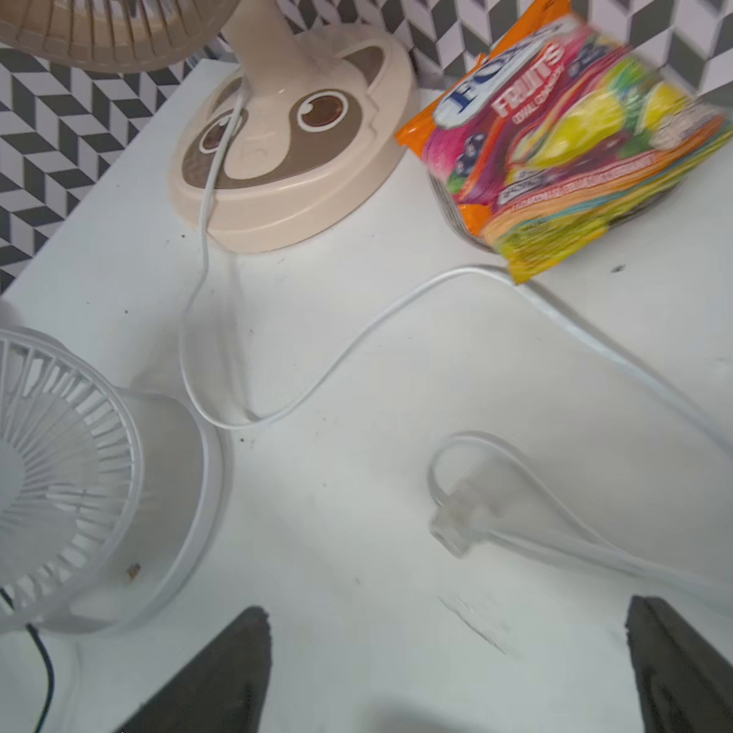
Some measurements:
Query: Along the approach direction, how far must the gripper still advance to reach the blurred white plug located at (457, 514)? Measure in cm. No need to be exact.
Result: 9 cm
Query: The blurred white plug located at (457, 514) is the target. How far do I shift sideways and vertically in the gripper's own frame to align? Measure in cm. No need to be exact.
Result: Right by 2 cm / down by 6 cm
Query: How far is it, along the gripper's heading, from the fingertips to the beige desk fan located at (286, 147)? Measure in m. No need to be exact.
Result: 0.28 m
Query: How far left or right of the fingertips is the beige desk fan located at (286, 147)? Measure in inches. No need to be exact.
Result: Left by 4 in
